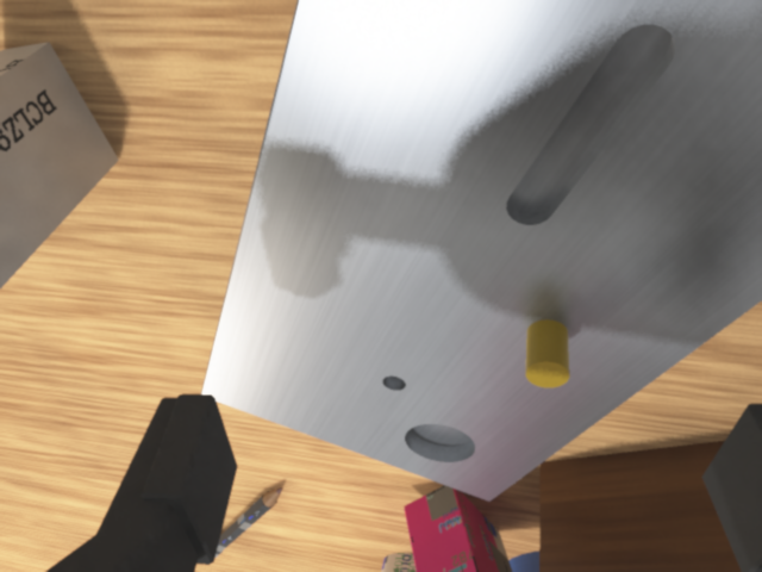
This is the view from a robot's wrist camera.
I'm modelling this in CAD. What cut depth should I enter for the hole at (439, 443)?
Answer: ~0.2 inches.
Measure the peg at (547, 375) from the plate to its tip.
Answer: ~0.5 inches.
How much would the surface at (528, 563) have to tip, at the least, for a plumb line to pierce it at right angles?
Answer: ~90 deg.
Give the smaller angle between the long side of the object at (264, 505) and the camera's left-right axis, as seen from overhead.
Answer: ~62 deg.
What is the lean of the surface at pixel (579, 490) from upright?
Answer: ~0 deg.
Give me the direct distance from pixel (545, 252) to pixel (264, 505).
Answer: ~9.5 inches.
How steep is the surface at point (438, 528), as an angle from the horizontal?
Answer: ~90 deg.
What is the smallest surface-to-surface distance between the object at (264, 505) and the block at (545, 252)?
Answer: ~4.4 inches.
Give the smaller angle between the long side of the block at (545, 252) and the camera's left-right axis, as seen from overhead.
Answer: ~70 deg.
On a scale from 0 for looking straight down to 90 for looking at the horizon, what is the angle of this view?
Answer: ~46 deg.
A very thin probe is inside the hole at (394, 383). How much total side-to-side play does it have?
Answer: ~0.3 inches.
